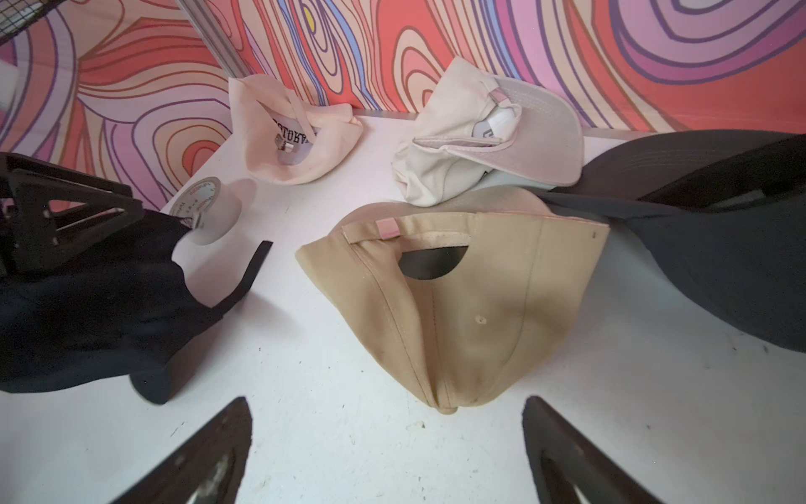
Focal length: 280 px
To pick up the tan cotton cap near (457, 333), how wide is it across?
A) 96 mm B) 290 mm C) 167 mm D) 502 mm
C

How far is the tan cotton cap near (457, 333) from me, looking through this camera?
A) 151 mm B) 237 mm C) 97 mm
B

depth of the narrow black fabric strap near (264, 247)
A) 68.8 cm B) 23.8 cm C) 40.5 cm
C

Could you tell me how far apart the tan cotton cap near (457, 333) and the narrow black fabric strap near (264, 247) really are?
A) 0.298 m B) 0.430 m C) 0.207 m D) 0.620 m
A

